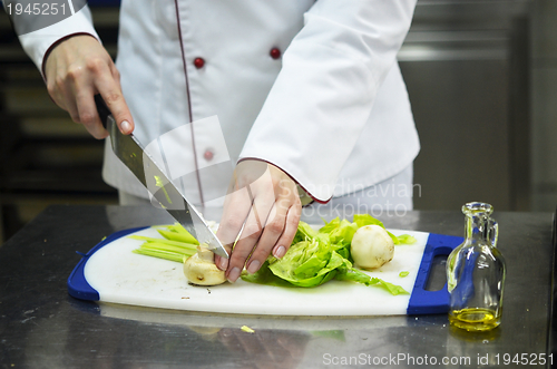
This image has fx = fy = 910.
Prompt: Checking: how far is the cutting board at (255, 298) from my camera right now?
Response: roughly 999 mm

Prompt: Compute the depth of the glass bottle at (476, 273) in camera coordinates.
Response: roughly 920 mm

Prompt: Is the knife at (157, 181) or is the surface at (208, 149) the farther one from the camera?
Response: the surface at (208, 149)

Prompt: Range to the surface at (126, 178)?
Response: roughly 1359 mm

